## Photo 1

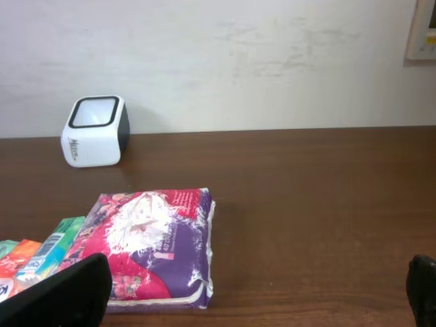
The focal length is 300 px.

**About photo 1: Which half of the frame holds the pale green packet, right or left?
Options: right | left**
left

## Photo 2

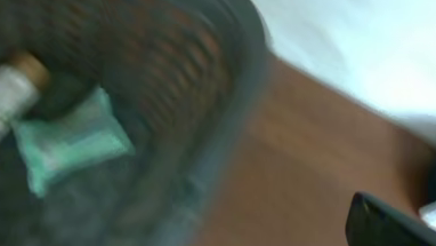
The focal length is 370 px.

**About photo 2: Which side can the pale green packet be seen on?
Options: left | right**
left

